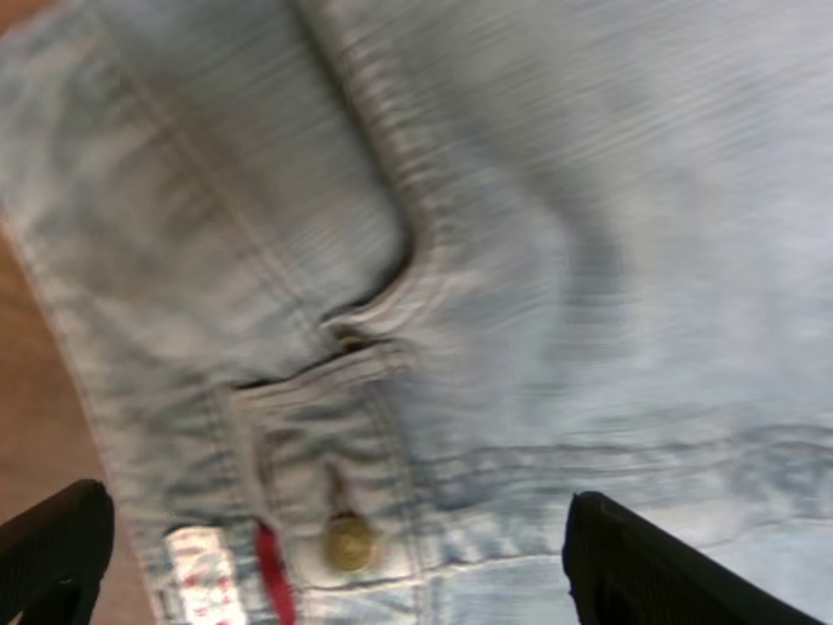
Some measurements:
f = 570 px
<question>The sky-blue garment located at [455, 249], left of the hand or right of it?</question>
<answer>Right.</answer>
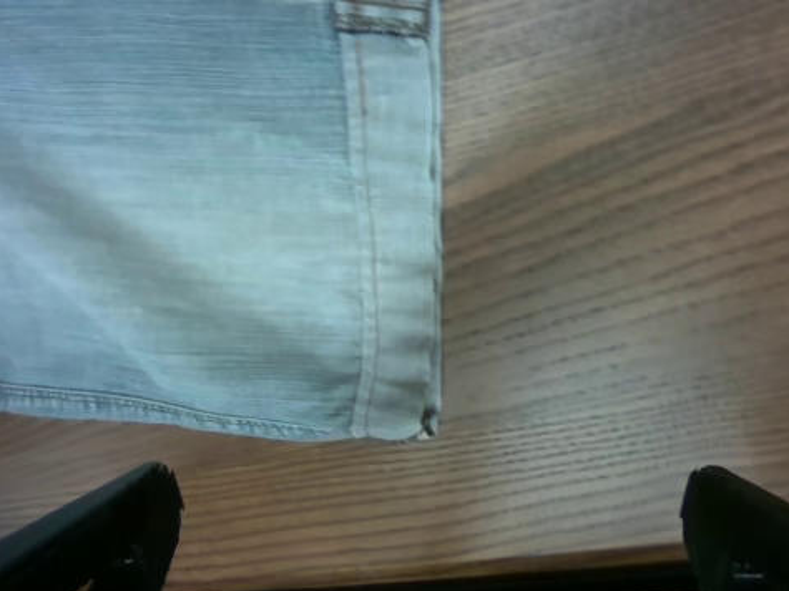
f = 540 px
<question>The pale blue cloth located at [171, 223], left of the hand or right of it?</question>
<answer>Left.</answer>
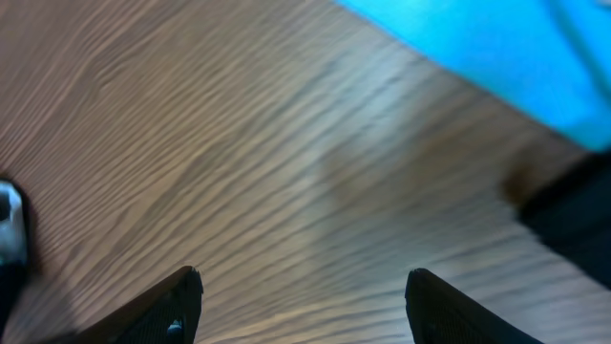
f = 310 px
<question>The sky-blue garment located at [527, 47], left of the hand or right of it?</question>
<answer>Right.</answer>
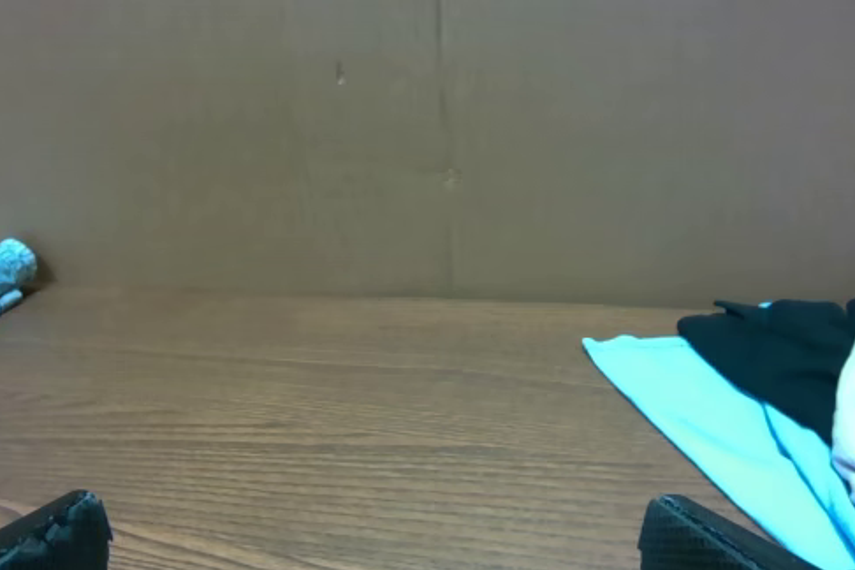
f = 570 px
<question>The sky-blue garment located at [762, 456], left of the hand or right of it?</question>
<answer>Right.</answer>
